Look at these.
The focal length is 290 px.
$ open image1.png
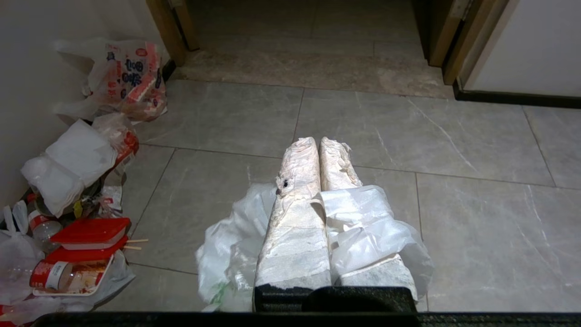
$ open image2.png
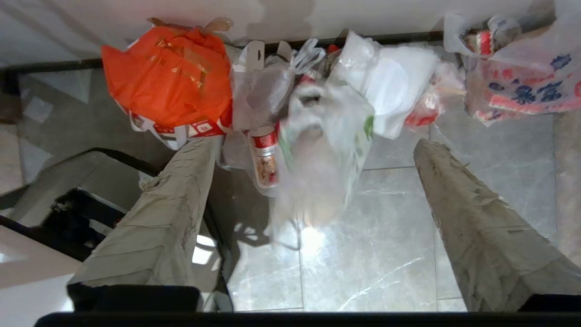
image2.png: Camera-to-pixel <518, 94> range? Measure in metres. The distance between the lens and pixel <518, 94> is 0.686m.
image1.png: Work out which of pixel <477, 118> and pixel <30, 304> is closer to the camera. Of pixel <477, 118> and pixel <30, 304>, nearest the camera position is pixel <30, 304>.
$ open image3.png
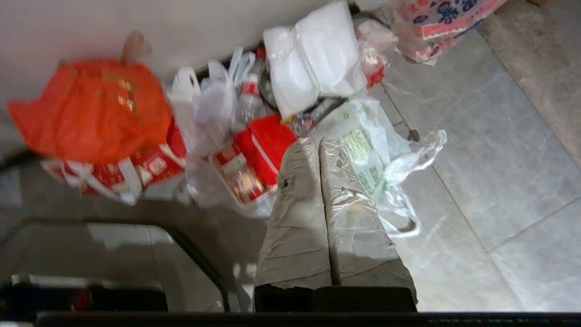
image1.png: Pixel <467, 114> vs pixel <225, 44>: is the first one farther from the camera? no
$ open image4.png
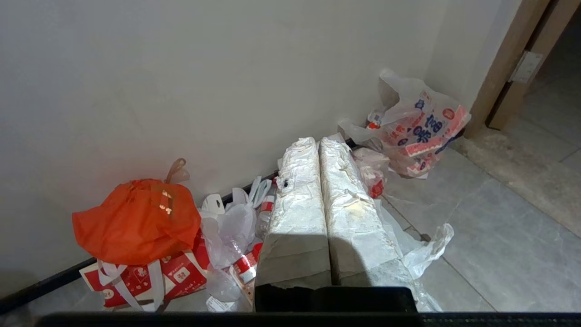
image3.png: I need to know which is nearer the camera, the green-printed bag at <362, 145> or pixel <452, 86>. Out of the green-printed bag at <362, 145> and pixel <452, 86>, closest to the camera is the green-printed bag at <362, 145>.
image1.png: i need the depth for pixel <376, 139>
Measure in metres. From where the picture was taken, pixel <376, 139> is about 1.001m away.
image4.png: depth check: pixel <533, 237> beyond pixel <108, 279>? yes
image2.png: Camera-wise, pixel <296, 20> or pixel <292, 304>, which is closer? Out of pixel <296, 20> and pixel <292, 304>, closest to the camera is pixel <296, 20>.
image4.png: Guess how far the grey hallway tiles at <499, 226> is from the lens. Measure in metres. The z-distance from the camera to the grey hallway tiles at <499, 226> is 0.855m.
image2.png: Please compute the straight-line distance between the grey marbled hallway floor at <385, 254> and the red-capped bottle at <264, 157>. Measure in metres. Between the grey marbled hallway floor at <385, 254> and the red-capped bottle at <264, 157>, the distance is 0.461m.
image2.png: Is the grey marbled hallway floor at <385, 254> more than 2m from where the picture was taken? no
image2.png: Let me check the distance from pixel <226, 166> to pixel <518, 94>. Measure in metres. Going straight from pixel <226, 166> to pixel <518, 94> covers 0.767m.
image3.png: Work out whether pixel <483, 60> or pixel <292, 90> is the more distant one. Between pixel <292, 90> and pixel <483, 60>, the one that lies farther from the camera is pixel <483, 60>.
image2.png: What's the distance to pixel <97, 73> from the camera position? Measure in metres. Along the camera's viewing axis, pixel <97, 73> is 0.856m out.
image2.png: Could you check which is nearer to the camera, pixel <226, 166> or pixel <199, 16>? Comparing how far pixel <226, 166> and pixel <199, 16> are from the camera, the nearer is pixel <199, 16>.
